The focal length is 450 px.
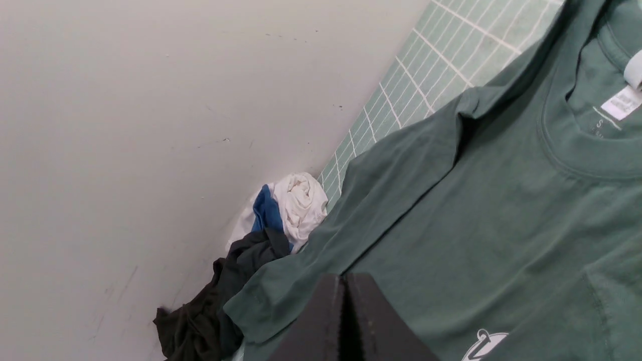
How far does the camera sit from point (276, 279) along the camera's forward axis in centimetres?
70.6

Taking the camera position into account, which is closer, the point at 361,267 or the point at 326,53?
the point at 361,267

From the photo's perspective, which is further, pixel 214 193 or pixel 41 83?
pixel 214 193

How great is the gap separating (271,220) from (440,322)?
50.3cm

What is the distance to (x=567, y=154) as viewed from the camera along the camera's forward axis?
0.32 m

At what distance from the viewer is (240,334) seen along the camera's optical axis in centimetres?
81.9

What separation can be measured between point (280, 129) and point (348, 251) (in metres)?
0.33

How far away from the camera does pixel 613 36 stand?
0.32 meters

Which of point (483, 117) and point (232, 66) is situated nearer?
point (483, 117)

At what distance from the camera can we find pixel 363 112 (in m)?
0.79

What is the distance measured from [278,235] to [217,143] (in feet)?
0.65

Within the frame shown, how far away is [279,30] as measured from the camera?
2.354 feet

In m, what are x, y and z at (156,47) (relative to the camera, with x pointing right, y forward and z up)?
(-0.267, 0.703, 0.217)

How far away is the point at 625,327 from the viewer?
227 millimetres

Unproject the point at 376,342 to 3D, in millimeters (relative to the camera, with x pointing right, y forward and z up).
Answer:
(8, 82, -27)

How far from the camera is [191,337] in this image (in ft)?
2.82

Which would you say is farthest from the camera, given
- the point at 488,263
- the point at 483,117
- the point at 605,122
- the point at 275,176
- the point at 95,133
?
the point at 275,176

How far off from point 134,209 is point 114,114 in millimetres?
198

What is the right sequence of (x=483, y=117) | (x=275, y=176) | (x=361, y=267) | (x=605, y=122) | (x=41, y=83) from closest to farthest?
(x=605, y=122) < (x=483, y=117) < (x=361, y=267) < (x=41, y=83) < (x=275, y=176)

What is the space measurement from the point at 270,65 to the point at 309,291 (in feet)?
1.22

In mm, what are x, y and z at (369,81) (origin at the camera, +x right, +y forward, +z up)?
(68, 788, 185)

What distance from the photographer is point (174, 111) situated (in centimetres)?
76.8

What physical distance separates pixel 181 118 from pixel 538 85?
1.918 feet
